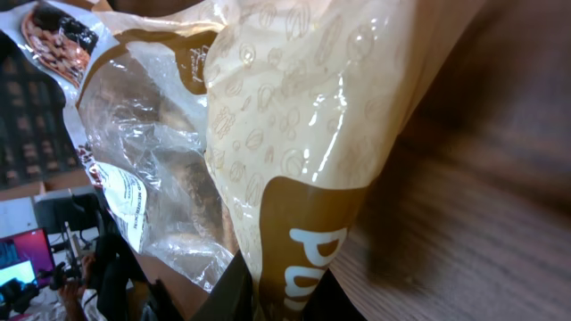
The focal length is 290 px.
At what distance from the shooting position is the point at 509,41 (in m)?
0.09

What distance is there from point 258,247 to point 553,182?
8.8 cm

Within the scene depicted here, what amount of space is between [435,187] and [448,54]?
0.158ft

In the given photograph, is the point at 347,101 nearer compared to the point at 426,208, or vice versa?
the point at 347,101

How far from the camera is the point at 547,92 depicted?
0.270ft

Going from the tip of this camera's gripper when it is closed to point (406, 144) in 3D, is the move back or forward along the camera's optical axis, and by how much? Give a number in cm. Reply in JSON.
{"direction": "forward", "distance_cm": 2.1}

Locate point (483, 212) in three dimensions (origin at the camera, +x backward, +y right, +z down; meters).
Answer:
(-0.099, 0.069, 0.018)

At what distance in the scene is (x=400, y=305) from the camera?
131 mm

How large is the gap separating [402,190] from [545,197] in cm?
4.5

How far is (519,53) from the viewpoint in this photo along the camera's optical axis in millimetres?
85

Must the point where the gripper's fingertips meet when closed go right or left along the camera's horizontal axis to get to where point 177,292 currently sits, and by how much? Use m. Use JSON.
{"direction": "left", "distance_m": 0.141}

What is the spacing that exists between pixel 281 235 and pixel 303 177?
0.54 inches

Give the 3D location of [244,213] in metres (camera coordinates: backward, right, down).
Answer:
(-0.068, -0.009, 0.013)

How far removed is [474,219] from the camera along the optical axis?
102 millimetres

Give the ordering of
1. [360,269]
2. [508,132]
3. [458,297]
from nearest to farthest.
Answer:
1. [508,132]
2. [458,297]
3. [360,269]

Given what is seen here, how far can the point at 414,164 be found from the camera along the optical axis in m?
0.12

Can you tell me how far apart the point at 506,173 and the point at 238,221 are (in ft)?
0.28

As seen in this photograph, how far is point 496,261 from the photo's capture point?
0.325ft

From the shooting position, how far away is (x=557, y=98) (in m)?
0.08

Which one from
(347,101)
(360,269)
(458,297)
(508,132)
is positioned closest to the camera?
(347,101)

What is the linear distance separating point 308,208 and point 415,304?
0.334 ft

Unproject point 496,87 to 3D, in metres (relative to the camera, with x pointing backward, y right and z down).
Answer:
(-0.090, 0.067, -0.023)

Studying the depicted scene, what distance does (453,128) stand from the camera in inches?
4.00

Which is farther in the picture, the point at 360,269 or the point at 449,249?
the point at 360,269

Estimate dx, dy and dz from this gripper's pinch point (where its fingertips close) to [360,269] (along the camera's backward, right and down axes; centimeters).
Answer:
(-5.0, 3.9, 2.0)

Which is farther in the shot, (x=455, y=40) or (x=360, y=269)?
(x=360, y=269)

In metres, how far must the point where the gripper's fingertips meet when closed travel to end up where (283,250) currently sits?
0.04
